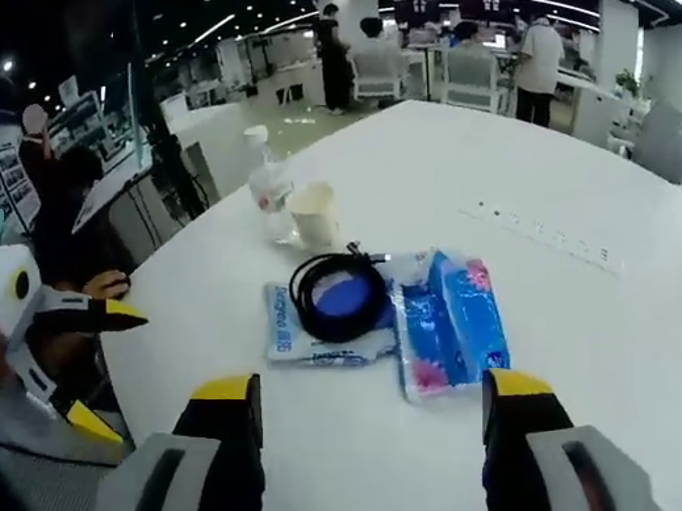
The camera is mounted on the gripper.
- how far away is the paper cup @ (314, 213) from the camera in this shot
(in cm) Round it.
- 32cm.
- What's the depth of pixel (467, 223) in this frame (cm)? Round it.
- 38cm.
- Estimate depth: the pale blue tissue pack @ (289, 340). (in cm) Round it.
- 28cm.
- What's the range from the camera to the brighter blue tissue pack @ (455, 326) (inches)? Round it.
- 8in.
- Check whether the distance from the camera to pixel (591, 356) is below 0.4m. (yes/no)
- Yes.
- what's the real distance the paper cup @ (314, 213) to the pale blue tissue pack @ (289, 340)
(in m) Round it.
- 0.15m.
